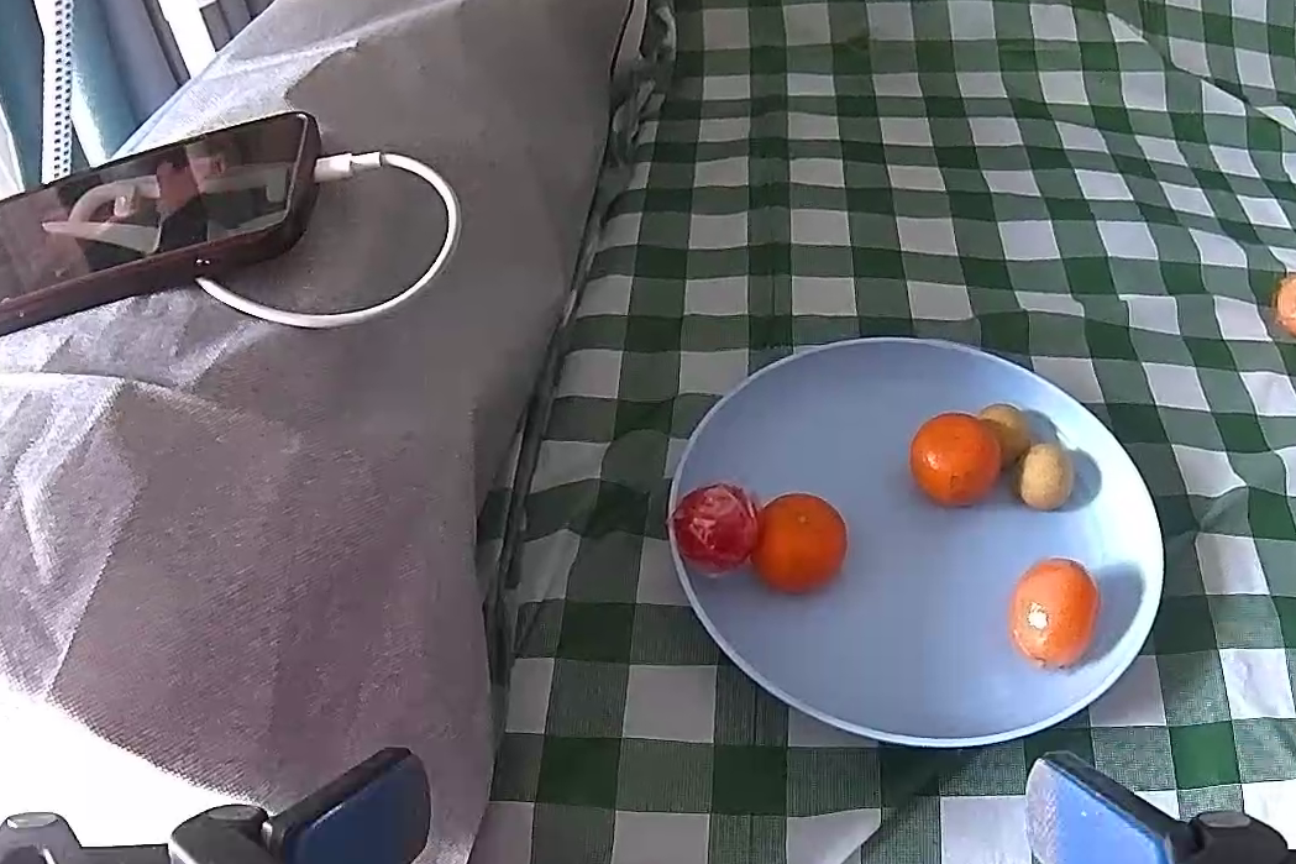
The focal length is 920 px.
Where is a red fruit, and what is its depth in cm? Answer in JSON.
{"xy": [714, 523], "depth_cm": 33.1}
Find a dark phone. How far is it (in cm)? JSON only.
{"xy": [220, 199], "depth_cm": 25.1}
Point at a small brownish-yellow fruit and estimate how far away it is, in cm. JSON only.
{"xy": [1044, 478], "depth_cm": 36.5}
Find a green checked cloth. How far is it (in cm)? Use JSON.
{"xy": [1065, 32], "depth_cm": 56.1}
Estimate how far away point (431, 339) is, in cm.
29.0
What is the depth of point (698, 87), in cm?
59.3
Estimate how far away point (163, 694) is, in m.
0.196
